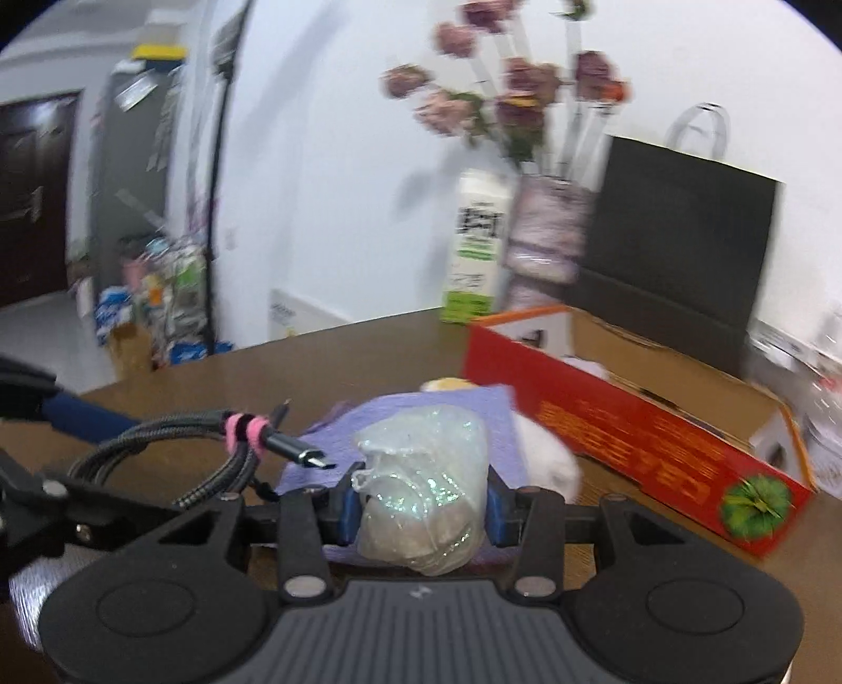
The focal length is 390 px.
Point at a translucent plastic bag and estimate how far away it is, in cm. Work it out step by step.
Pixel: (422, 485)
Endpoints: (353, 485), (486, 493)
Span in the image = sqrt((486 - 353)**2 + (493 - 485)**2) = 133 px
Physical span ~ 3.9 cm
Depth = focal length * physical span / span in the image = 390 * 3.9 / 133 = 11.4 cm
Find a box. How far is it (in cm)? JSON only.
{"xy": [703, 440], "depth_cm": 22.2}
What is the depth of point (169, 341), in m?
1.420
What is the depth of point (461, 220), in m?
0.519
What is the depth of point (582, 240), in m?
0.486
